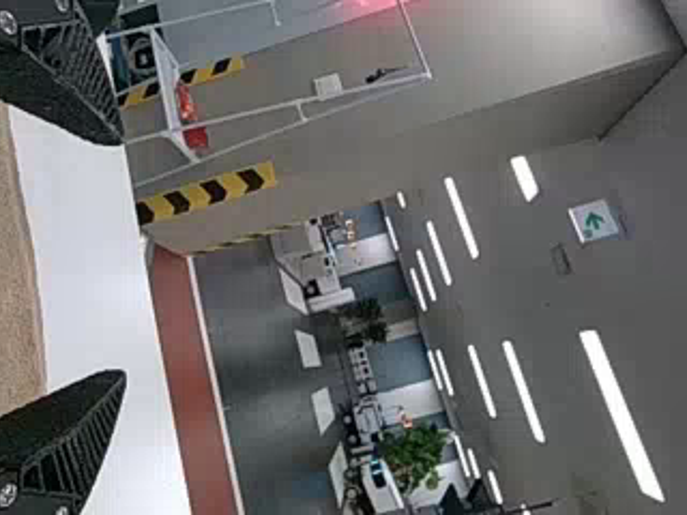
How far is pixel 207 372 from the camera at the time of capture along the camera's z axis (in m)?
2.928

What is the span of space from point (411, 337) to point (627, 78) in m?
11.131

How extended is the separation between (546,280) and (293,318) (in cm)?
367.0

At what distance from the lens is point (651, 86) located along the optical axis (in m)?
2.411

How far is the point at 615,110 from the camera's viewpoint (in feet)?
8.474

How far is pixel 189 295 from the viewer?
3.013 m

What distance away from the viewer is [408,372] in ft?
41.914

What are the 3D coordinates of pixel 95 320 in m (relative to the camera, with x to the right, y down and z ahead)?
(-0.216, 0.055, 0.389)

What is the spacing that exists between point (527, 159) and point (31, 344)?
4.224 m

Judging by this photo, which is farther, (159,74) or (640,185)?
(640,185)

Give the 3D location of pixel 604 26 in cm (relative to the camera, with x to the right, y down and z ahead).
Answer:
(117.9, -104.8, 219.0)

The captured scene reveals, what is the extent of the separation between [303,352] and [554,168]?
4.443m

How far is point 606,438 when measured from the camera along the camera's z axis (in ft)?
13.523

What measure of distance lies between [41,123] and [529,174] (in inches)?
162.69

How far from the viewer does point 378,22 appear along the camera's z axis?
231.7 centimetres

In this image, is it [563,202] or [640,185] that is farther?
[563,202]

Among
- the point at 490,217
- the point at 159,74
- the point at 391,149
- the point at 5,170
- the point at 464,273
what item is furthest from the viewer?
the point at 464,273

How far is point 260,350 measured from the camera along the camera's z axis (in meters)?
4.430

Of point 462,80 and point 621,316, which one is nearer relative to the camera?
point 462,80

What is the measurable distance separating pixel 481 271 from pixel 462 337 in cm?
289.6

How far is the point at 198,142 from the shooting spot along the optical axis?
2.038 meters

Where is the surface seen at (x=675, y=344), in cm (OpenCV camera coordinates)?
(190.7, 50.2, 282.5)

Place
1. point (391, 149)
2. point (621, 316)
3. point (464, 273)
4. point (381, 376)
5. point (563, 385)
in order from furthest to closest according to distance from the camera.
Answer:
point (381, 376) → point (464, 273) → point (563, 385) → point (621, 316) → point (391, 149)
